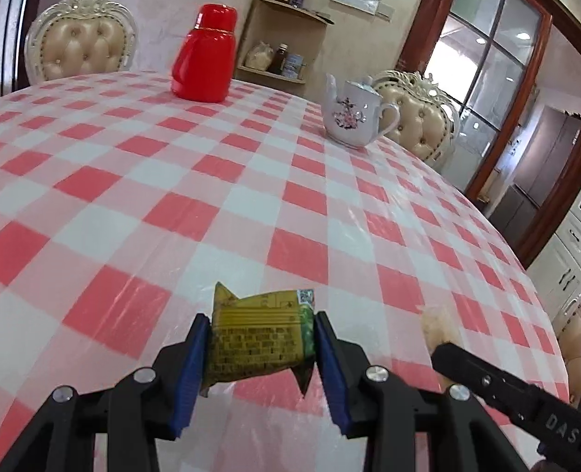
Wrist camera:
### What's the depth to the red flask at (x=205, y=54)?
Approx. 492 mm.

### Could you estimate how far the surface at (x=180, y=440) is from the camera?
Approx. 105 mm.

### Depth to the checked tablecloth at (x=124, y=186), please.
Approx. 243 mm.

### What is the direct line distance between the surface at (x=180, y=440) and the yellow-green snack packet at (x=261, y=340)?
Approx. 72 mm.

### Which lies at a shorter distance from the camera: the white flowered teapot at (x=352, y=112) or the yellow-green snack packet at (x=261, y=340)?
The yellow-green snack packet.

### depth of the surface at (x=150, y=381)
Approx. 68 mm.

